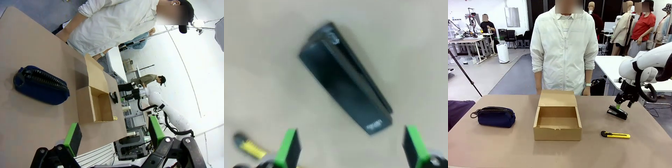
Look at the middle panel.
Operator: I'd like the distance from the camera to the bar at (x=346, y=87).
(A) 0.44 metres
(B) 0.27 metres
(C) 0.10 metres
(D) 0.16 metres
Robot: (D) 0.16 metres
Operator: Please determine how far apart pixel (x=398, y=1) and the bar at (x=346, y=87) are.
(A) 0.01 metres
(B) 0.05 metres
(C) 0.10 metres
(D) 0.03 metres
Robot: (C) 0.10 metres
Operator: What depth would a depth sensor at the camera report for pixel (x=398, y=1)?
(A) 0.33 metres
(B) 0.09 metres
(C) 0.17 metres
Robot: (C) 0.17 metres
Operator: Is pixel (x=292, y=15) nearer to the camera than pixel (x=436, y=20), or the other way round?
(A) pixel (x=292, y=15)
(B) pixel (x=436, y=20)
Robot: (B) pixel (x=436, y=20)
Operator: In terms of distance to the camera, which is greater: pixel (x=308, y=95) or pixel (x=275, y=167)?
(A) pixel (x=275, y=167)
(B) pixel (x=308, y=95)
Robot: (B) pixel (x=308, y=95)
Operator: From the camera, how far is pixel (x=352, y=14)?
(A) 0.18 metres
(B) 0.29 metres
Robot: (A) 0.18 metres
